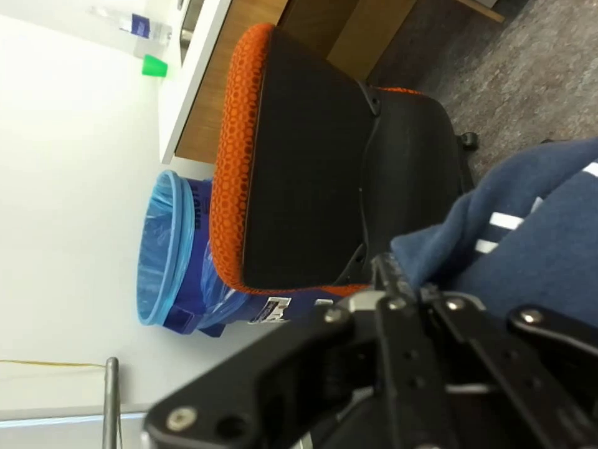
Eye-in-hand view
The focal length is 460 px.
How far is pixel 552,20 from where the picture was taken? In feet, please. 3.9 feet
I want to know how far pixel 104,113 is from the camera. In feet, please. 5.4 feet
Depth to pixel 228,349, please. In feet, please. 5.7 feet
Say which is more distant from the camera: pixel 90,264 or pixel 354,279. pixel 90,264
